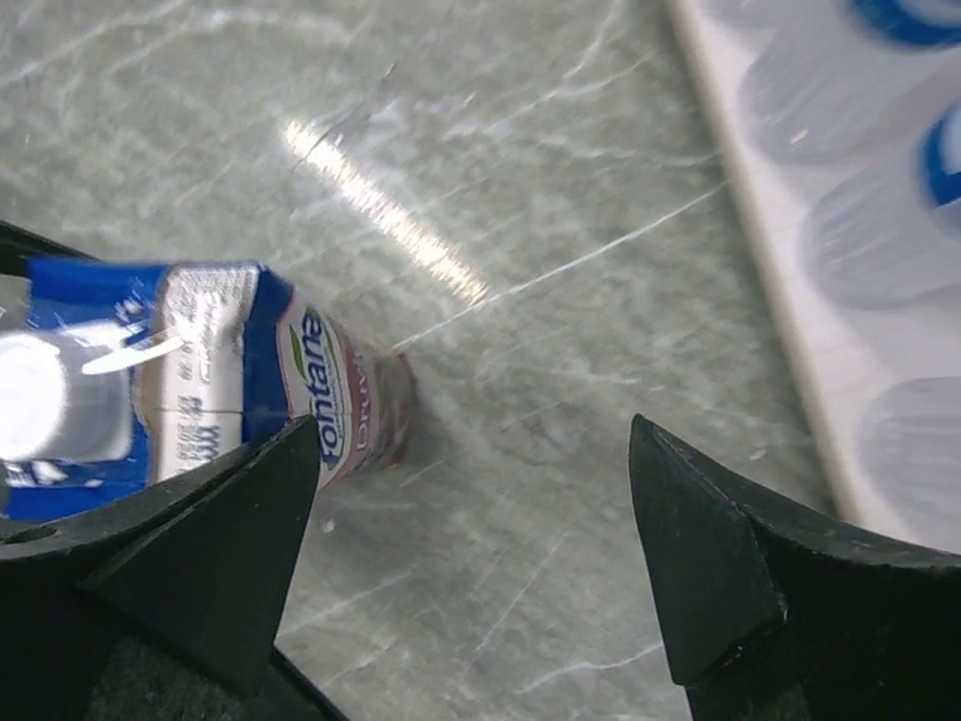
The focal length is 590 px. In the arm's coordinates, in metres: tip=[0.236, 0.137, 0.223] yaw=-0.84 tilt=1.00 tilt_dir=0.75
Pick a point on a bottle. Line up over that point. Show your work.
Bottle: pixel (843, 59)
Going straight down, the gripper lands at: (496, 431)
Gap right in the image ~ 0.143 m
Gap up in the image ~ 0.148 m
Image right, in the arm's axes = (cos(yaw), sin(yaw)) = (cos(-0.84), sin(-0.84)) = (0.667, -0.745)
Image up, in the arm's axes = (-sin(yaw), cos(yaw)) = (0.745, 0.667)
Move = gap right * image right + gap up * image up = 0.143 * (0.667, -0.745) + 0.148 * (0.745, 0.667) = (0.206, -0.008) m
Goal = tip + move = (0.236, 0.137) + (0.206, -0.008) = (0.442, 0.129) m
Distance to move = sqrt(0.206**2 + (-0.008)**2) = 0.206 m
Lined up before moving (within 0.02 m)? 0.206 >= 0.02, so no
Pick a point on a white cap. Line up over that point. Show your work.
White cap: pixel (57, 409)
Going straight down, the gripper lands at: (496, 431)
Gap right in the image ~ -0.089 m
Gap up in the image ~ 0.004 m
Image right, in the arm's axes = (cos(yaw), sin(yaw)) = (cos(-0.84), sin(-0.84)) = (0.667, -0.745)
Image up, in the arm's axes = (-sin(yaw), cos(yaw)) = (0.745, 0.667)
Move = gap right * image right + gap up * image up = -0.089 * (0.667, -0.745) + 0.004 * (0.745, 0.667) = (-0.056, 0.069) m
Goal = tip + move = (0.236, 0.137) + (-0.056, 0.069) = (0.180, 0.206) m
Distance to move = sqrt((-0.056)**2 + 0.069**2) = 0.089 m
Lined up before moving (within 0.02 m)? 0.089 >= 0.02, so no
